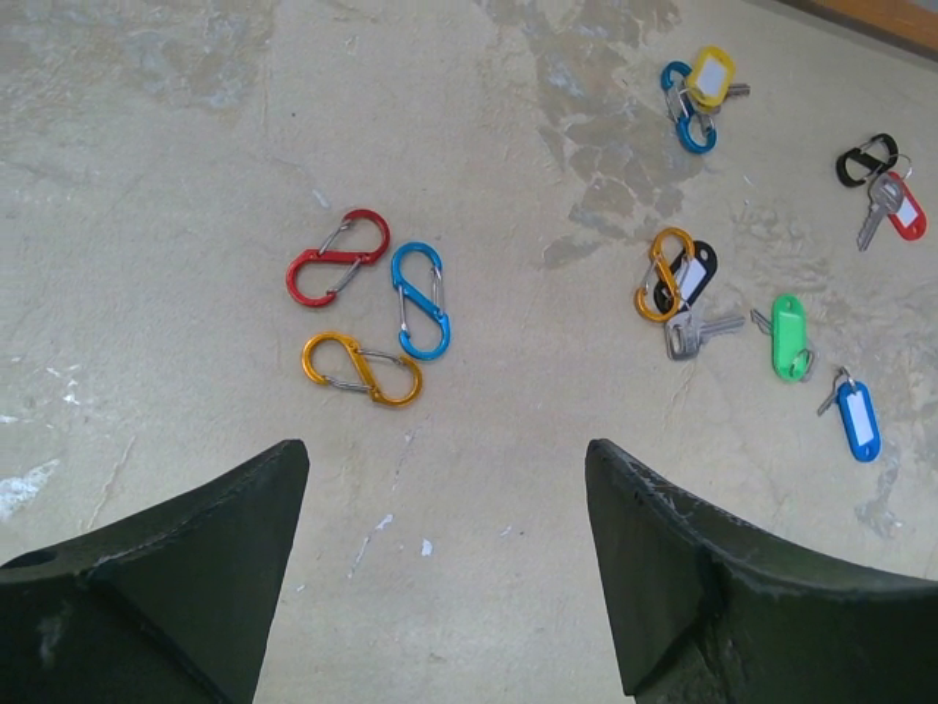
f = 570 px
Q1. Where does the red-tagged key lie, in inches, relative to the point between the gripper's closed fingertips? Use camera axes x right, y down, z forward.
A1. (11.1, -4.4, 8.2)

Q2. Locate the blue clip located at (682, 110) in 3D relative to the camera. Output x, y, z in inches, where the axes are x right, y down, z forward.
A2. (4.3, -5.2, 11.9)

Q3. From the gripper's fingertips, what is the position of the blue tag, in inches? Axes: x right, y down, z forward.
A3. (8.9, 0.1, 7.0)

